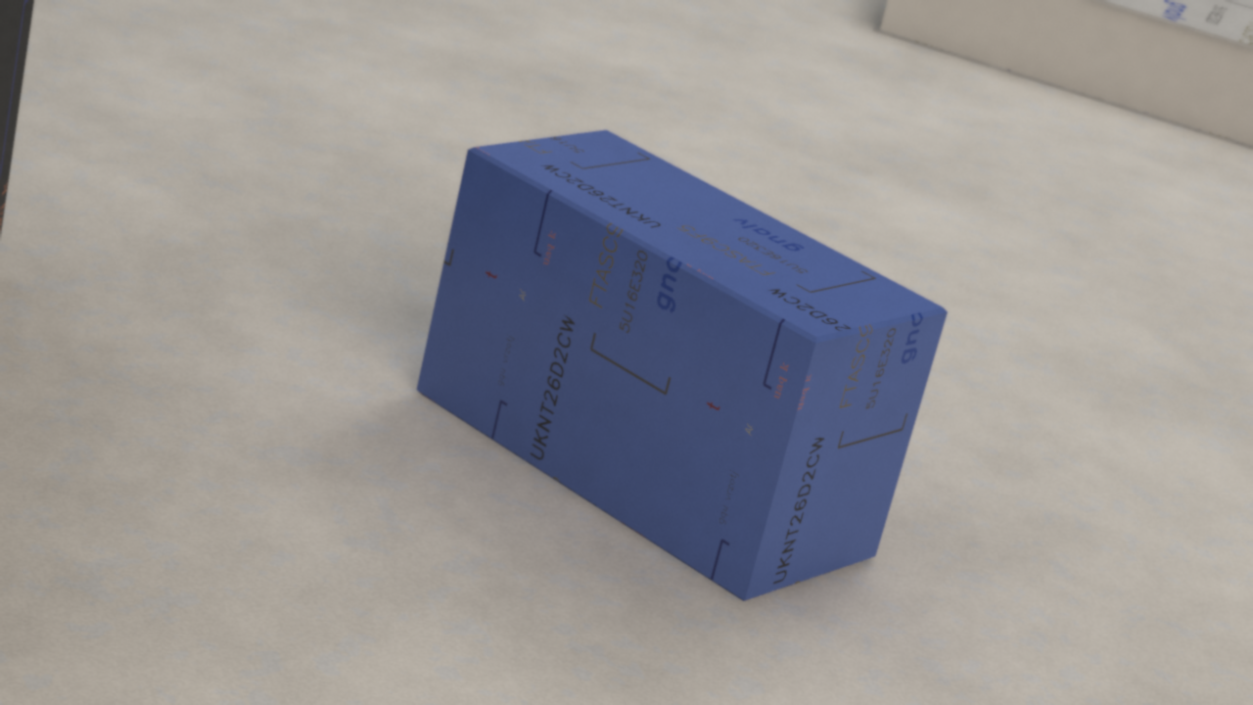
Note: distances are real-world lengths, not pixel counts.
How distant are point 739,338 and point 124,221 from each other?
0.17 metres

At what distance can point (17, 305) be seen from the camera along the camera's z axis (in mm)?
548

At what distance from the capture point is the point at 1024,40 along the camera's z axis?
87.7cm

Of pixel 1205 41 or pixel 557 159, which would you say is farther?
pixel 1205 41

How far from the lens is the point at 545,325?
1.720 feet

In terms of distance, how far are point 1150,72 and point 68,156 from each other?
0.39 metres

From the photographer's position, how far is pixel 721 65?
81.6 cm

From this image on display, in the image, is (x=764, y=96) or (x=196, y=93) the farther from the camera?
(x=764, y=96)

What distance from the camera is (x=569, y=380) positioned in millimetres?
522

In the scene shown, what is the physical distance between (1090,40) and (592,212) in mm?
397

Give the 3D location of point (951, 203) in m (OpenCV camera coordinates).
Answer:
(0.090, -0.041, 0.745)

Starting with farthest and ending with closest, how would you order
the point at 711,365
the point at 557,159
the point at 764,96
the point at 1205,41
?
the point at 1205,41, the point at 764,96, the point at 557,159, the point at 711,365

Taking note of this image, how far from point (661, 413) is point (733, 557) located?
0.03 m

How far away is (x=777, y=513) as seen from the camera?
495 mm

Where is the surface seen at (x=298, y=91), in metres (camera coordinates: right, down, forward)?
(-0.087, -0.069, 0.707)

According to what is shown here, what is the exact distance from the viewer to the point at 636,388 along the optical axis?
51.1 centimetres

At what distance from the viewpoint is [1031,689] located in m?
0.49

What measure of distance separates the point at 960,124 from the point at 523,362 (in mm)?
318

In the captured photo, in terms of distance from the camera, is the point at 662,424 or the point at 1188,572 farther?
the point at 1188,572

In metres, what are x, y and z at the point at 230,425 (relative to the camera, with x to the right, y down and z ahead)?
(-0.077, 0.014, 0.520)

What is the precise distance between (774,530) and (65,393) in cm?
13.9

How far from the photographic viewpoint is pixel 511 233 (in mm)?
527

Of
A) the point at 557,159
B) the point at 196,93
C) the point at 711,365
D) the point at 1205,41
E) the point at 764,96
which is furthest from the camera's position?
the point at 1205,41
